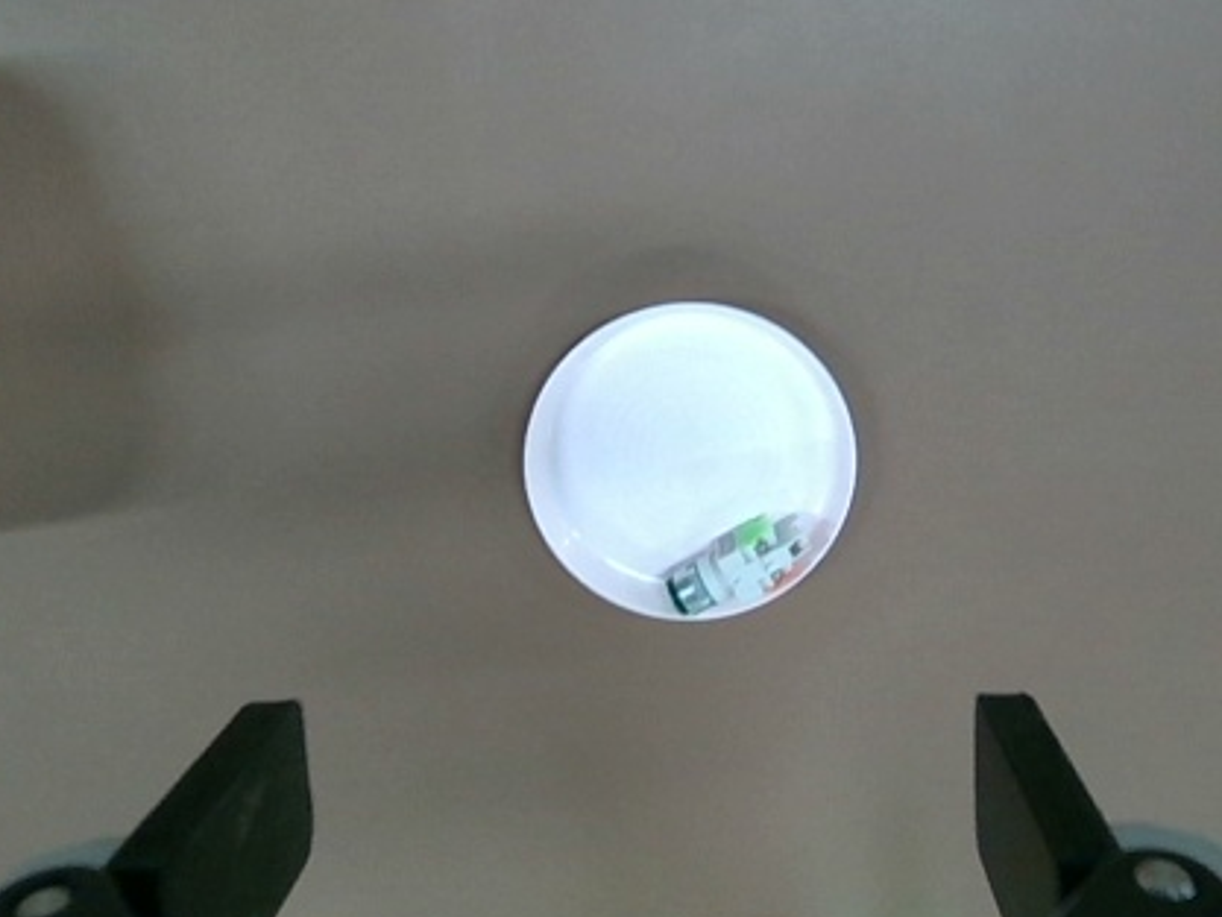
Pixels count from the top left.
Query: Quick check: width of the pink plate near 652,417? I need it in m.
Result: The pink plate near 652,417 is approximately 0.187 m in width.
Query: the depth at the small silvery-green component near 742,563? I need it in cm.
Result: From the lens, the small silvery-green component near 742,563 is about 62.8 cm away.
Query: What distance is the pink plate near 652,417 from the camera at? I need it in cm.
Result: From the lens, the pink plate near 652,417 is about 64.0 cm away.
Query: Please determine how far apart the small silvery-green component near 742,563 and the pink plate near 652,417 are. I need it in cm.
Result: A string stretched from the small silvery-green component near 742,563 to the pink plate near 652,417 would measure 9.6 cm.
